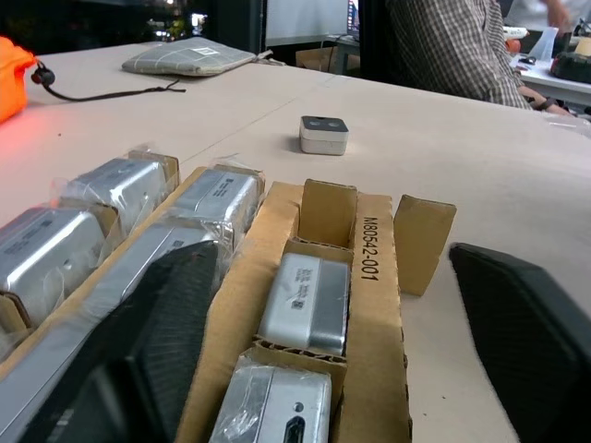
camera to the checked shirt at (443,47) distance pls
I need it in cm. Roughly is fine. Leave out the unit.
72
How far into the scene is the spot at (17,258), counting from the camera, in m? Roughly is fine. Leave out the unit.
0.11
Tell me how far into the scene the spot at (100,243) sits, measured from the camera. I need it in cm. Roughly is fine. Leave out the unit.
13
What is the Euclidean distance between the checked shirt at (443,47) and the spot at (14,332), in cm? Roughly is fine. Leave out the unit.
81
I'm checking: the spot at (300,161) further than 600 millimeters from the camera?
no
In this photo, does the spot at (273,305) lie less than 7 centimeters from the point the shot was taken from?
no
